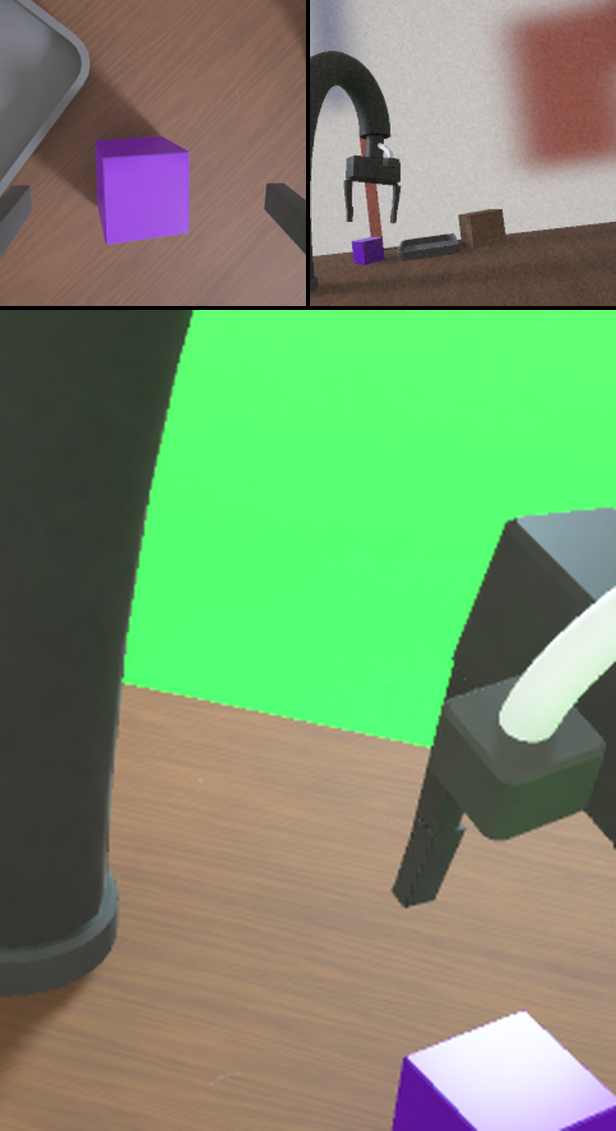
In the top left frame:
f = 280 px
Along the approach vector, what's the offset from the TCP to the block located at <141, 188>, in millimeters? 39 mm
